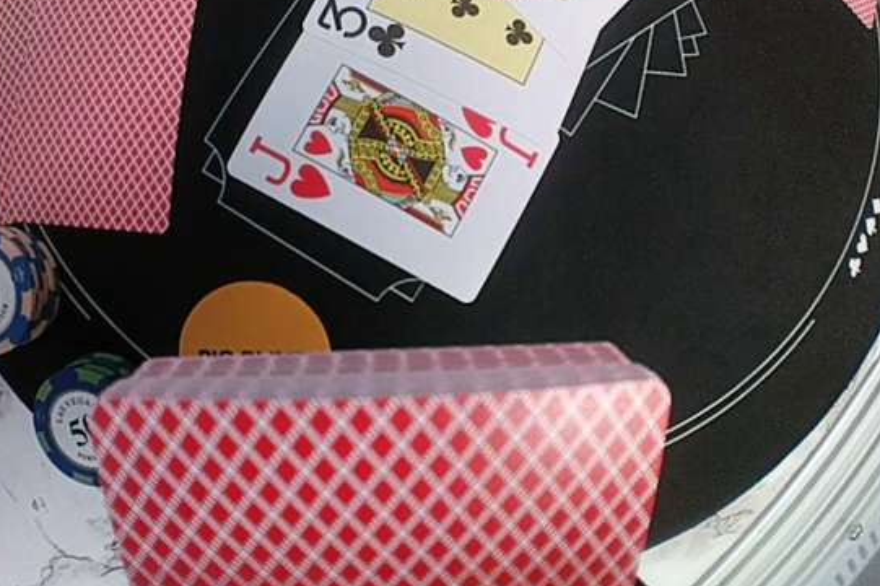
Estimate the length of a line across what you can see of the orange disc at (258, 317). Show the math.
Actual size ~ 4.1 cm
Edges: (188, 319), (317, 316)
Apparent size = sqrt((317 - 188)**2 + (319 - 316)**2) = 129 px
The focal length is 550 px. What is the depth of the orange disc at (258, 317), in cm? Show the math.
Distance = focal length * actual size / apparent size = 550 * 4.1 / 129 = 17.5 cm
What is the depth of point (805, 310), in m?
0.182
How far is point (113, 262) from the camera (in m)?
0.164
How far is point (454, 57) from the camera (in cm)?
16.4
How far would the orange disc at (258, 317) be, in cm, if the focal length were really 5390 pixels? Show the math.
Distance = focal length * actual size / apparent size = 5390 * 4.1 / 129 = 171.3 cm
